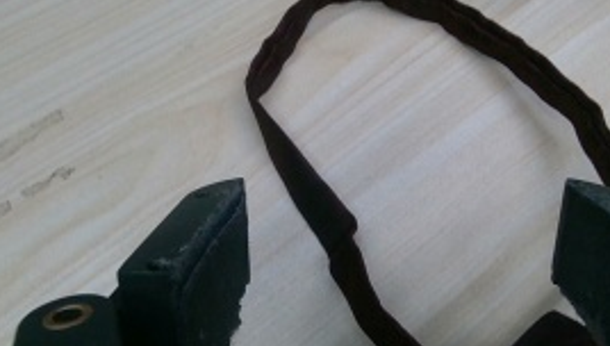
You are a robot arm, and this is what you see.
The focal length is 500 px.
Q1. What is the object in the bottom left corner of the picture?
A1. It is part of a dark gripper, with a finger that has a worn edge.

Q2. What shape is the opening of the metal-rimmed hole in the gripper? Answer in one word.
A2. Round

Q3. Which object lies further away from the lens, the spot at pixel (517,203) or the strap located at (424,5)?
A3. In this photo, of the spot at pixel (517,203) and the strap located at (424,5), the more distant one is the strap located at (424,5).

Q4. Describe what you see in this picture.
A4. A long, dark strip of fabric lies in a loose, twisted curve on a pale surface with a wood-grain look. Two dark gripper fingers reach in from the lower left and right sides, with the fabric between them.

